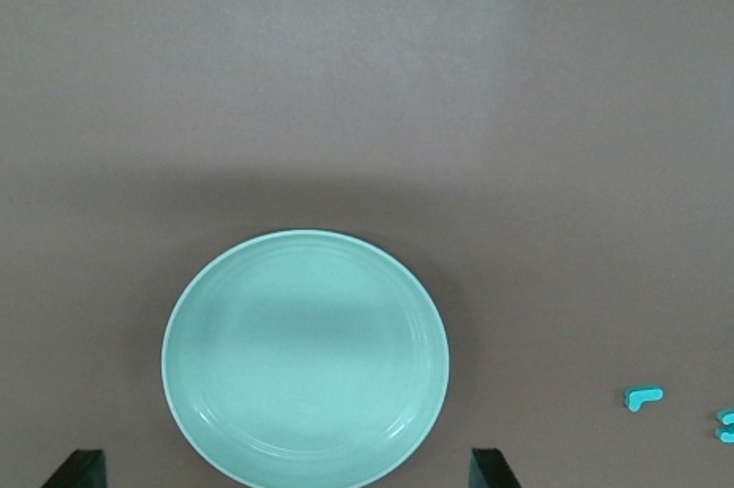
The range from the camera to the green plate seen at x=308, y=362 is 0.44 metres.
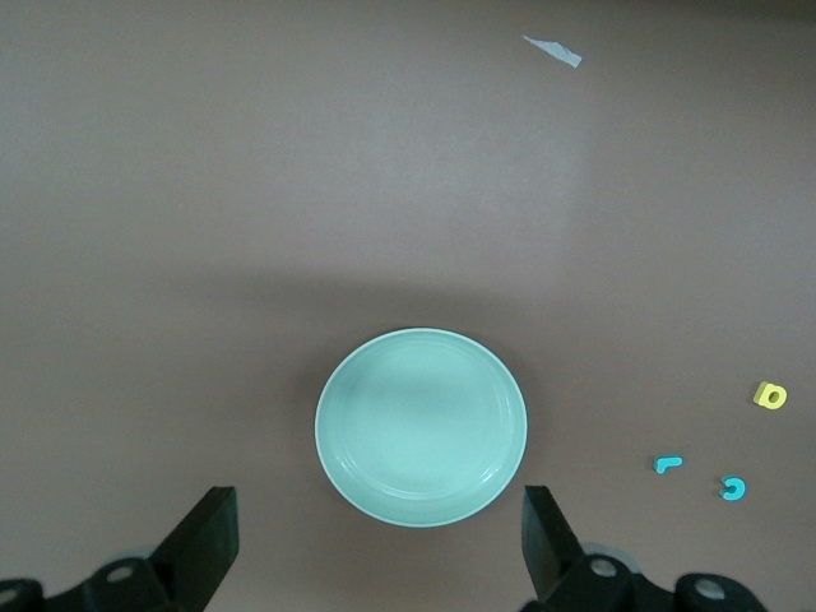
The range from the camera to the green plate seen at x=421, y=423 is 0.48 metres.
